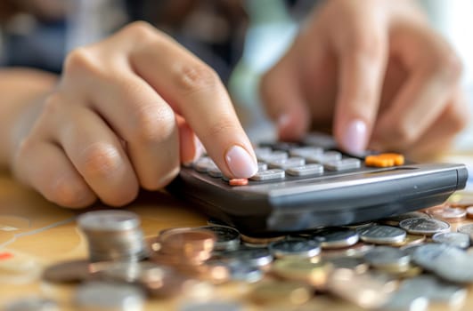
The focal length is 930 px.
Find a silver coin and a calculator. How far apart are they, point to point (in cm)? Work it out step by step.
Silver coin: pixel (109, 220), depth ~ 32.1 cm
Calculator: pixel (315, 189), depth ~ 34.1 cm
Gap across the image ~ 7.4 cm
Depth gap = 34.1 - 32.1 = 2.0 cm
Distance = sqrt(gap across the image**2 + depth gap**2) = sqrt(7.4**2 + 2.0**2) = 7.7 cm
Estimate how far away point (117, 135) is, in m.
0.40
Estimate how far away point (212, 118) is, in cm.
38.5
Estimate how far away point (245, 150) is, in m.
0.37
